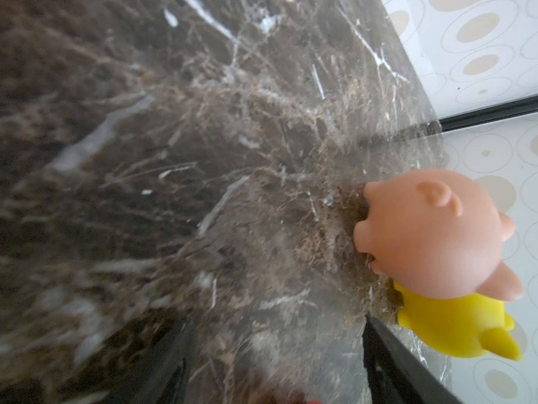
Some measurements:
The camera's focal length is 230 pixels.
Suppose a robot must pull the yellow piggy bank at pixel (454, 325), not push it, so it ends up further off-centre in the image. Which side of the yellow piggy bank at pixel (454, 325) should the gripper hold, right or left?
Answer:
right
Scanning the photo from top to bottom, do you reach the yellow piggy bank at pixel (454, 325) before the peach-pink piggy bank at pixel (426, 237)?
Answer:
no
